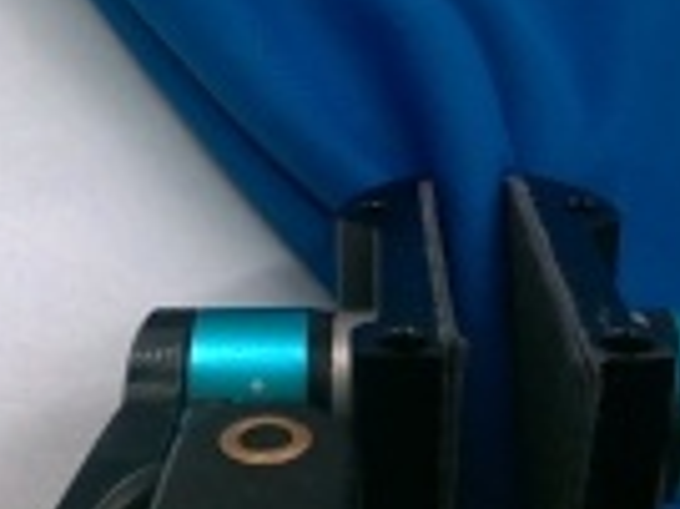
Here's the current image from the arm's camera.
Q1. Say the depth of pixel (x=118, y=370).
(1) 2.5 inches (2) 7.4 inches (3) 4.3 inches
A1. (3)

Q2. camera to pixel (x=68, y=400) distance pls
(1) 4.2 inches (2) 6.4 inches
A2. (1)

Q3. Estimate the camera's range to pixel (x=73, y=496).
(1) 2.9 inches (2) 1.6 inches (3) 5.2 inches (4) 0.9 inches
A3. (1)

